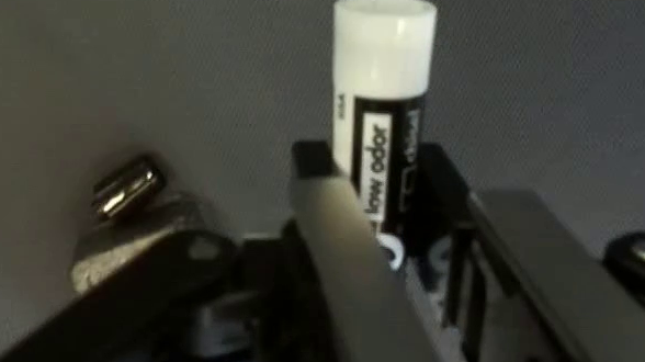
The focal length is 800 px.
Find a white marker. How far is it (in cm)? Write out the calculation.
Location: (384, 23)
Opposite edges: (334, 125), (420, 134)
Size in the image = sqrt((420 - 334)**2 + (134 - 125)**2) = 86 px
Physical size ~ 1.6 cm
Depth = focal length * physical size / size in the image = 800 * 1.6 / 86 = 14.9 cm
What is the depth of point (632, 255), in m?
0.121
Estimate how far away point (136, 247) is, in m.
0.293
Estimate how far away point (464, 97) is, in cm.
30.8
